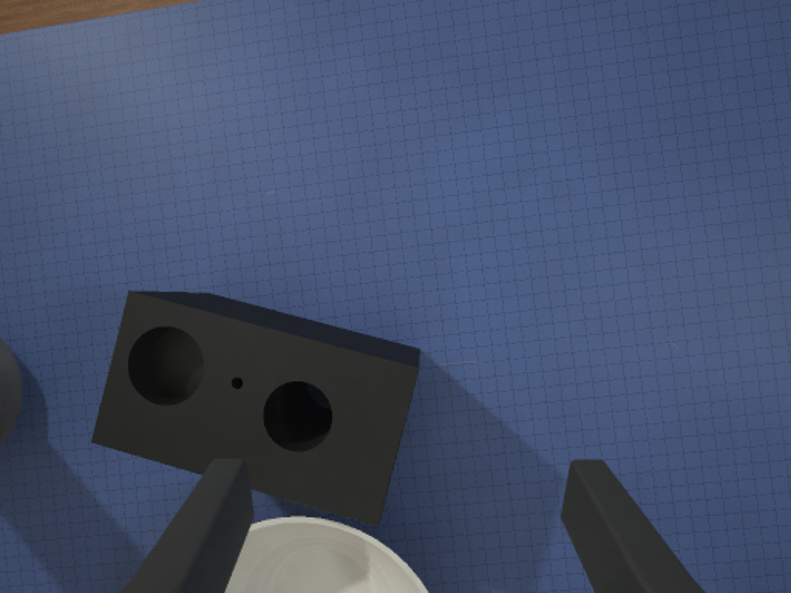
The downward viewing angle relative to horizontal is 86°.
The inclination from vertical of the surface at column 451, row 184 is 90°.
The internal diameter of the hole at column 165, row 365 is 0.034 meters.
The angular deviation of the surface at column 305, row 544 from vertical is 47°.
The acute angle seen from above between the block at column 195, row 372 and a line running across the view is 14°.
